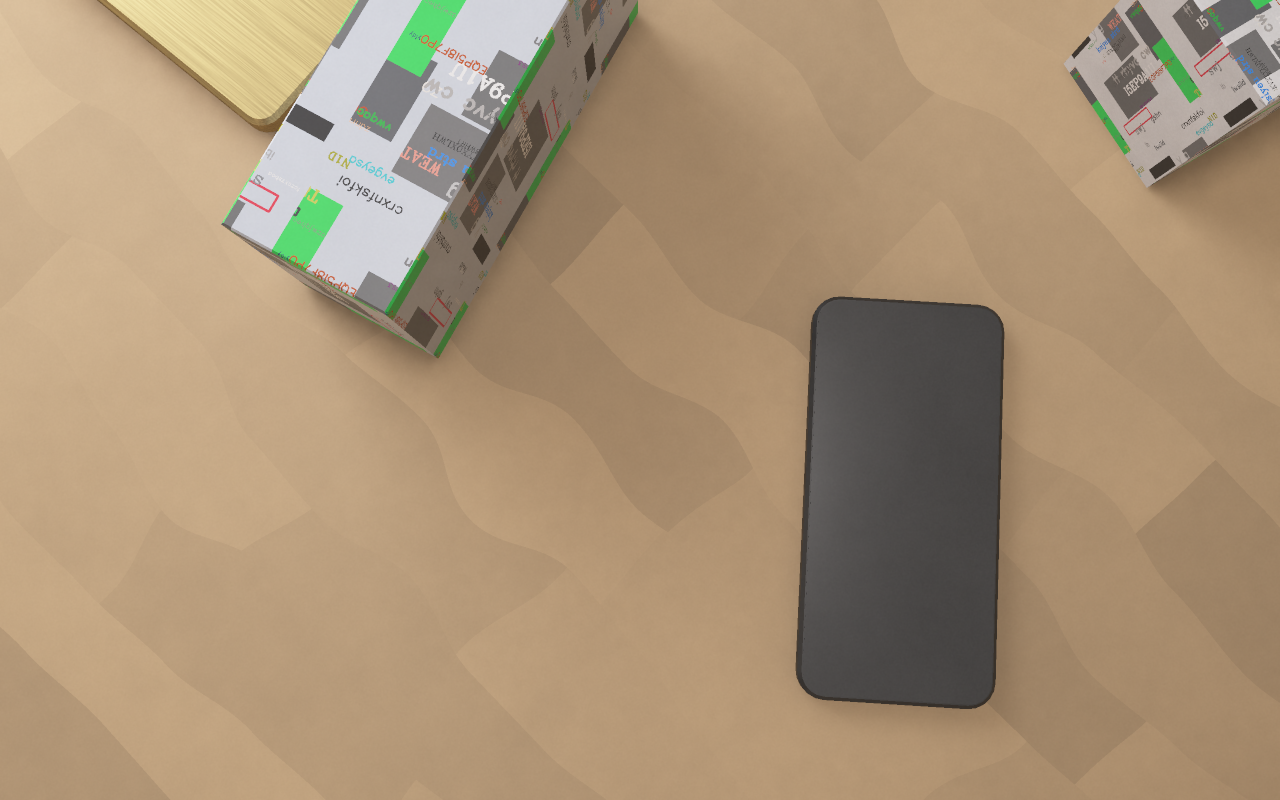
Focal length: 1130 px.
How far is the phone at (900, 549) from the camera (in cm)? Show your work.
Actual size ≈ 16.0 cm
Edges: (894, 704), (912, 301)
Apparent size = √((912 − 894)² + (704 − 301)²) = 403 px
Depth = focal length × actual size / apparent size = 1130 × 16.0 / 403 = 44.9 cm
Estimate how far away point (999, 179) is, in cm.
47.2
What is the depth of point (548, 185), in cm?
47.3
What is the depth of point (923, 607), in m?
0.444
